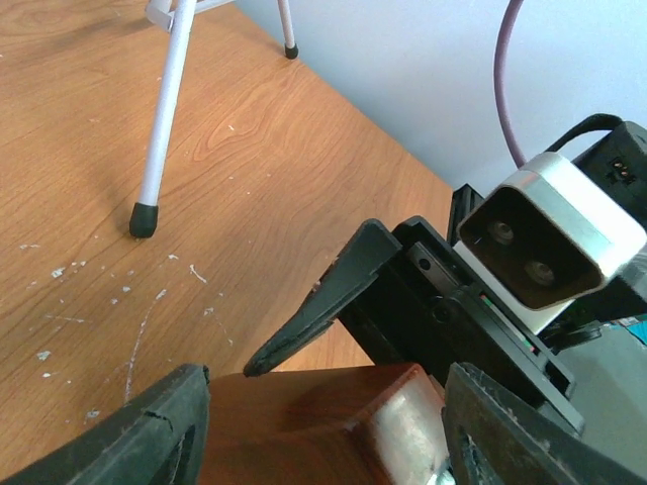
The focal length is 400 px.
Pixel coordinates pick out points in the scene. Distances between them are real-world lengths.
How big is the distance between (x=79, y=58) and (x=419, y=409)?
0.43 m

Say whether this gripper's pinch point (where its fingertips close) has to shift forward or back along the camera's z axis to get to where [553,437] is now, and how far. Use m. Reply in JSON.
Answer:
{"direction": "back", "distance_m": 0.036}

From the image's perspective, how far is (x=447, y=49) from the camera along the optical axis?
57.9 cm

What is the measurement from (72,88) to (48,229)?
5.99 inches

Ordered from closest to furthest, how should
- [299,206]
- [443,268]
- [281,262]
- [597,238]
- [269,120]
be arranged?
[597,238] → [443,268] → [281,262] → [299,206] → [269,120]

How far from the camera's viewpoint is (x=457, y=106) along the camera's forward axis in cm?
62.4

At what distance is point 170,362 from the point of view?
0.895 ft

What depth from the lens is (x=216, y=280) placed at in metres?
0.33

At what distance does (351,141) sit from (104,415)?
450 millimetres

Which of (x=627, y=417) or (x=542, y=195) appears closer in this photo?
(x=542, y=195)

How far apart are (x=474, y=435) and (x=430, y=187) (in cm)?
58.2

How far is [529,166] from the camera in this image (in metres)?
0.12

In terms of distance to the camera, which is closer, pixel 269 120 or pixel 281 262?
pixel 281 262

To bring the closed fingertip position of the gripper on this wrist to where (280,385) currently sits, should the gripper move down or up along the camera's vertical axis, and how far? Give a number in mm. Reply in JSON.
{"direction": "down", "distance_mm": 27}

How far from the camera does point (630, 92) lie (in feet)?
1.78

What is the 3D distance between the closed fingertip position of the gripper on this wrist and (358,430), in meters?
0.02

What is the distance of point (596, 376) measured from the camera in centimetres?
60.0

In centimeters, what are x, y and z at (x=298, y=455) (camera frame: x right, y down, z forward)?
(-0.6, 6.0, 11.2)

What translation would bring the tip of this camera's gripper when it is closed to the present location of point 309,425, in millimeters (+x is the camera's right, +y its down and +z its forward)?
(-4, 17, 18)

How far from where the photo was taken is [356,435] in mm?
100

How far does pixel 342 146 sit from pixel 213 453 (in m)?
0.46

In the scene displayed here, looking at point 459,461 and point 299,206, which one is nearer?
point 459,461

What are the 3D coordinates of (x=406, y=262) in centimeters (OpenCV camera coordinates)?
(4.1, 0.9, 18.9)

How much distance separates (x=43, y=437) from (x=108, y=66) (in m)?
0.34

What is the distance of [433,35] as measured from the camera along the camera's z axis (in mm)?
575

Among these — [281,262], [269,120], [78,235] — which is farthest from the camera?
[269,120]

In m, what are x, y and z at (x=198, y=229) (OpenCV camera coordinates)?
(-0.106, -0.012, 0.343)
